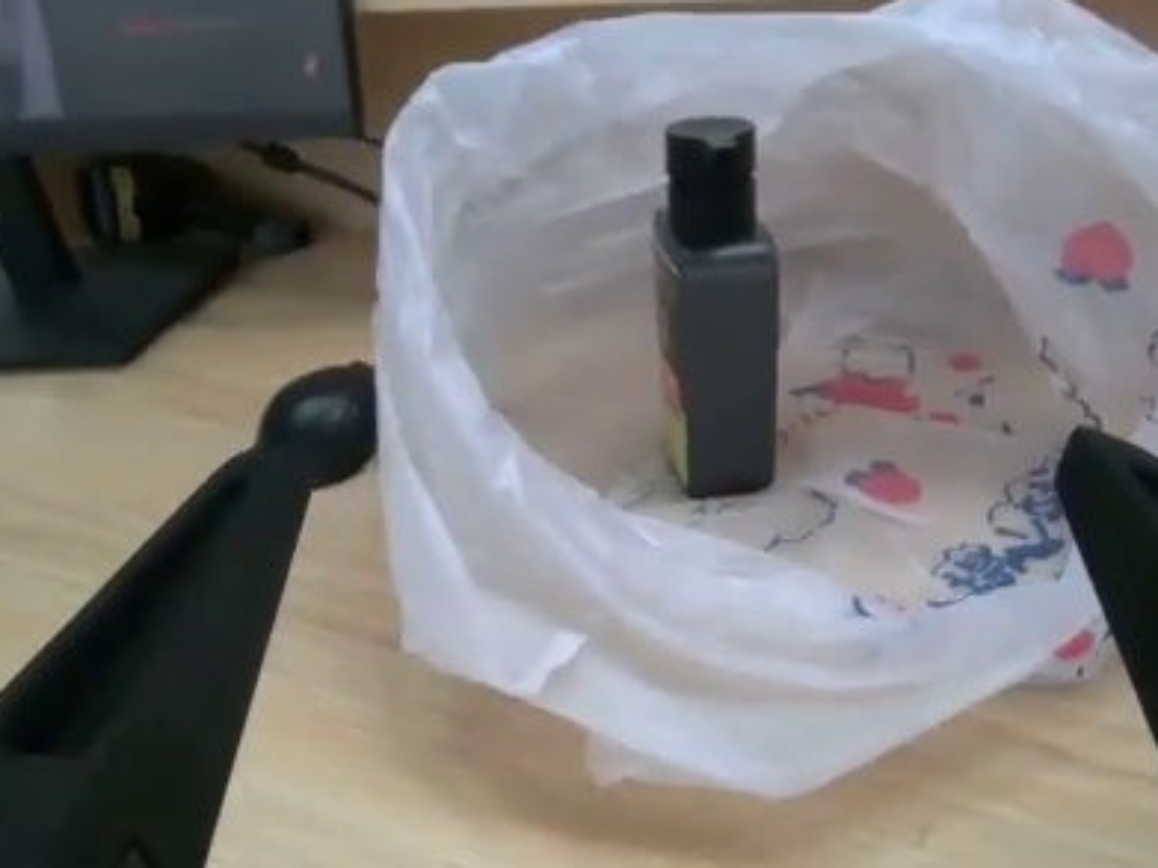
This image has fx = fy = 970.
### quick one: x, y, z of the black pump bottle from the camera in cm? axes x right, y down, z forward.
3.5, -6.8, 34.6

